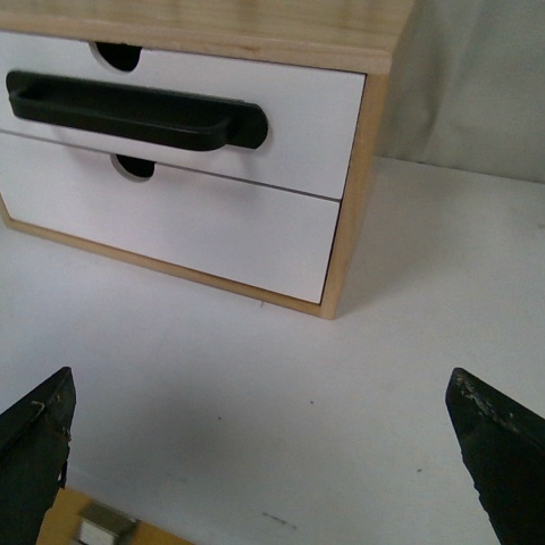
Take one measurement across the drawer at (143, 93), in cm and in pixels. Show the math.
True size ≈ 7.3 cm
Endpoints: (135, 155), (149, 50)
Apparent size = √((149 − 135)² + (155 − 50)²) = 106 px
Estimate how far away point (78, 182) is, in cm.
38.7
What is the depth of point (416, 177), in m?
0.543
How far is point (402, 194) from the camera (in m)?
0.517
